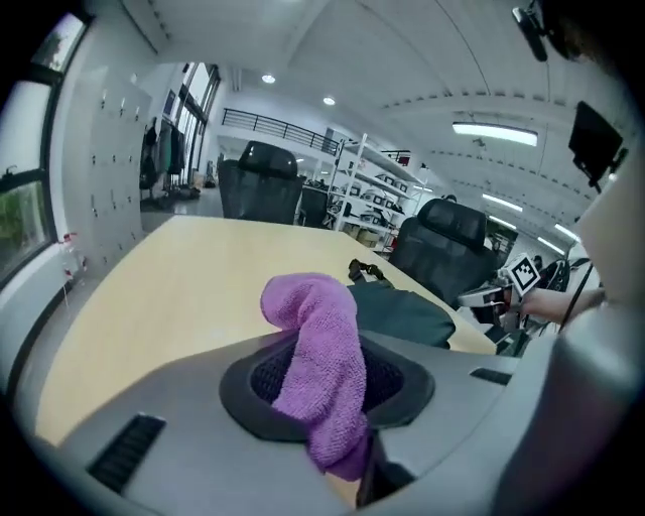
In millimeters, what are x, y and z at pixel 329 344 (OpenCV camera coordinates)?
(3, 46, 75)

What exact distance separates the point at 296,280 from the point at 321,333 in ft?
0.15

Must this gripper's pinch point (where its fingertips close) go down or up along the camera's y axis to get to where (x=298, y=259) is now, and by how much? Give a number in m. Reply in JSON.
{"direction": "up", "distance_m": 0.049}

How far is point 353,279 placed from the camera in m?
0.47

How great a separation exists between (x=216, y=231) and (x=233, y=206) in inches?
10.08

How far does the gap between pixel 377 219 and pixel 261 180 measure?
99.29 inches

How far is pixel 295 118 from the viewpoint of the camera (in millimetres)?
3834

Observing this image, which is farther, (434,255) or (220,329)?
(434,255)

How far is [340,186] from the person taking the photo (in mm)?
2530

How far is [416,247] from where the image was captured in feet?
2.39

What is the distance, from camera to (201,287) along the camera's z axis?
10.47 inches

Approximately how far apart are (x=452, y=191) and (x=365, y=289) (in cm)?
556.5

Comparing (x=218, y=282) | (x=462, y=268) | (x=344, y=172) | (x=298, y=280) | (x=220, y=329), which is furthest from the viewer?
(x=344, y=172)

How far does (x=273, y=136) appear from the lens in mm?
4250

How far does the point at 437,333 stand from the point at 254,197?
3.027 feet

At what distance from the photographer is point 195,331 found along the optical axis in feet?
0.60

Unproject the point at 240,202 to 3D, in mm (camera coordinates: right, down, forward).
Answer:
(-437, -299, 723)

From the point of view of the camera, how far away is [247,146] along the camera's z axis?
2.026ft

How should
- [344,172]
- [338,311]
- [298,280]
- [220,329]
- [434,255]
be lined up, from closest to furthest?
[338,311]
[298,280]
[220,329]
[434,255]
[344,172]

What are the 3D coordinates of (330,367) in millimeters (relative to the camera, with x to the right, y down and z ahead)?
(4, 55, 67)

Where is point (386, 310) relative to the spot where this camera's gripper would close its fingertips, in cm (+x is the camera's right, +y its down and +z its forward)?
(12.4, 5.6, 18.3)

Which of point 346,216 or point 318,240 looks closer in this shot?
point 318,240

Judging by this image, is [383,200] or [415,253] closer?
[415,253]

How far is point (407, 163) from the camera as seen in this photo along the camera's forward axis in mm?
3055

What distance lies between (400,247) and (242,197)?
90.6 centimetres

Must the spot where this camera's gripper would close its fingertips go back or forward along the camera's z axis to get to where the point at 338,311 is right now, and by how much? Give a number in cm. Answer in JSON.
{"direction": "back", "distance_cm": 2.0}

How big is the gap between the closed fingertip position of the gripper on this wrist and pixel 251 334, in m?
0.18
